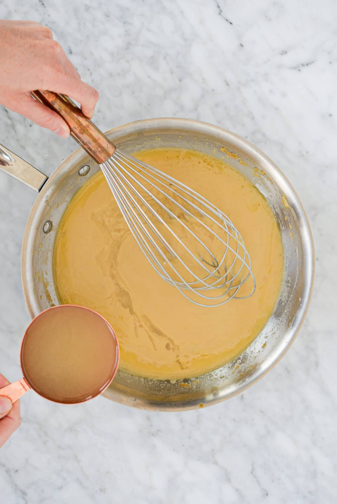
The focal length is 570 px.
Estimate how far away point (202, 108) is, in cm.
56.1
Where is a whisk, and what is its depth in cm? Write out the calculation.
Position in the image: (166, 218)
Opposite edges: (43, 91), (243, 298)
Span in the image = √((243 - 43)² + (298 - 91)²) = 288 px
Real span ≈ 27.2 cm
Depth = focal length · real span / span in the image = 570 · 27.2 / 288 = 53.8 cm
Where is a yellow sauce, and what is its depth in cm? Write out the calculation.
Position in the image: (150, 298)
Opposite edges: (55, 242), (275, 302)
Span in the image = √((275 - 55)² + (302 - 242)²) = 228 px
Real span ≈ 21.8 cm
Depth = focal length · real span / span in the image = 570 · 21.8 / 228 = 54.5 cm
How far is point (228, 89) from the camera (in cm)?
56.2
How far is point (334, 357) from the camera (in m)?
0.57
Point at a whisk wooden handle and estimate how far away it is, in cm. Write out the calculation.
Position in the image: (78, 125)
Opposite edges: (39, 90), (109, 157)
Span in the image = √((109 - 39)² + (157 - 90)²) = 97 px
Real span ≈ 7.5 cm
Depth = focal length · real span / span in the image = 570 · 7.5 / 97 = 44.1 cm
